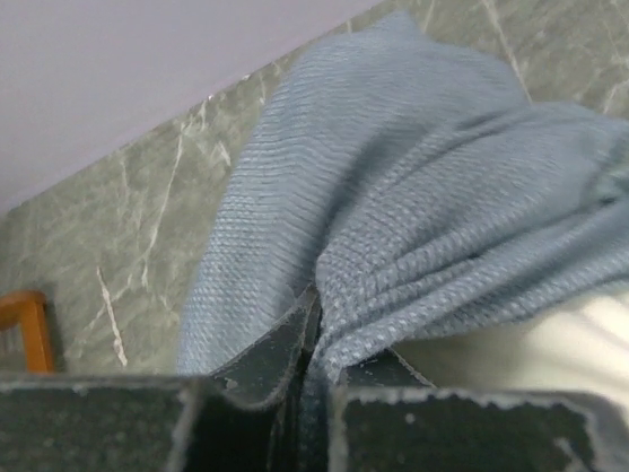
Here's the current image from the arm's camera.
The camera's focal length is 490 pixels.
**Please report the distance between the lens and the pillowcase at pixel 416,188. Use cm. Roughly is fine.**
About 14 cm

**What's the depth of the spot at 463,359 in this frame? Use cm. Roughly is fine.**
About 13 cm

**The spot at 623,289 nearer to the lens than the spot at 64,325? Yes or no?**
Yes

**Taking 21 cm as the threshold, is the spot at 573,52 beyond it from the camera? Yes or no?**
Yes

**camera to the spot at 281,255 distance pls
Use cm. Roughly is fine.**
About 15 cm

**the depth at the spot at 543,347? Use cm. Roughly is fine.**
About 12 cm

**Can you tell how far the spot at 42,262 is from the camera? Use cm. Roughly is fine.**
About 52 cm

